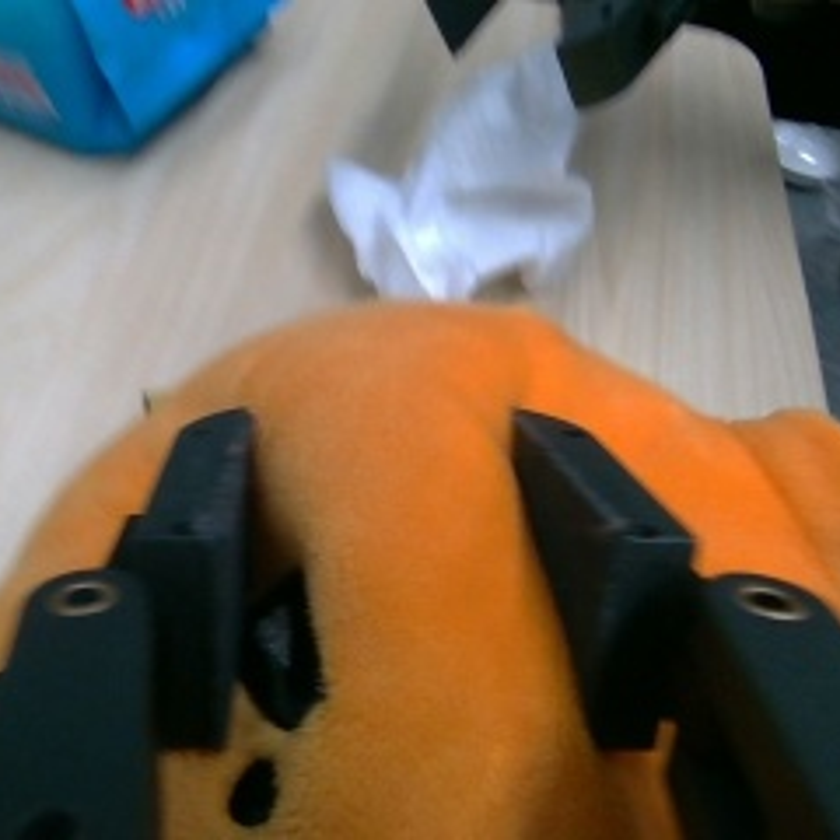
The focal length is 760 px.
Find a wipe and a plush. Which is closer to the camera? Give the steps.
Wipe: pixel (484, 215), depth ≈ 22.4 cm
Plush: pixel (442, 747), depth ≈ 7.5 cm
Depths: 7.5 < 22.4
Closer: plush
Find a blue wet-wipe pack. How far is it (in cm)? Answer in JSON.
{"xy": [78, 68], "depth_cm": 24.2}
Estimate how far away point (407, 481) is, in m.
0.096
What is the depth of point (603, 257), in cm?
26.1
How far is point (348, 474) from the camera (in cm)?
9.6
